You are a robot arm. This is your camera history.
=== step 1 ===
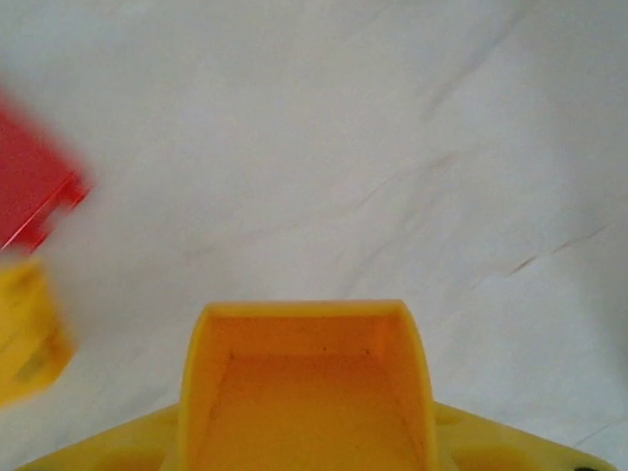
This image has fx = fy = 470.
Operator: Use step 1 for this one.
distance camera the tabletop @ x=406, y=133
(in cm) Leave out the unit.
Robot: 17
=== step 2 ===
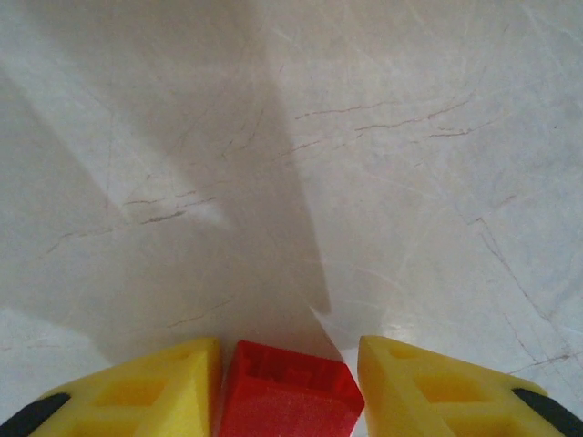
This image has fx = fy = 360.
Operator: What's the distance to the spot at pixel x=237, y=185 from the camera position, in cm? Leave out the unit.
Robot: 8
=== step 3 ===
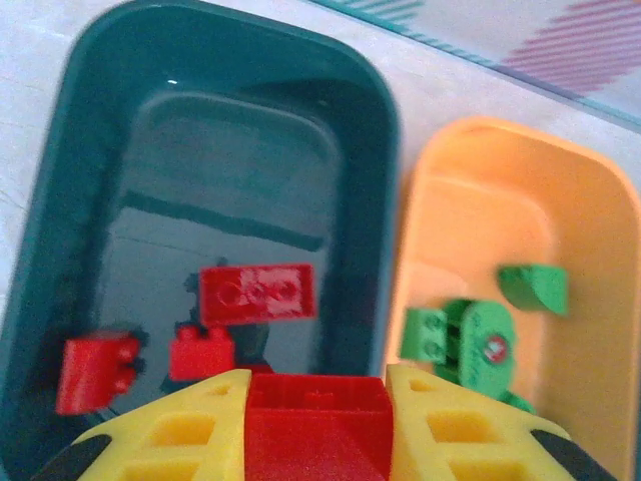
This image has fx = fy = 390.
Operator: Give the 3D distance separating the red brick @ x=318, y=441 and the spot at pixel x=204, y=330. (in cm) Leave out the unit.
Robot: 17
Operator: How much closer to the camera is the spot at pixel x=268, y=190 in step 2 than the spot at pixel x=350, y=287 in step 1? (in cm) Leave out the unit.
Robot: 8
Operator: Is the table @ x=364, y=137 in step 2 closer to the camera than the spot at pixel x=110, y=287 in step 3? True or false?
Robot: true
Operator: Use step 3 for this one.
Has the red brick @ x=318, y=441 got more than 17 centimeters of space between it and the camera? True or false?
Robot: false
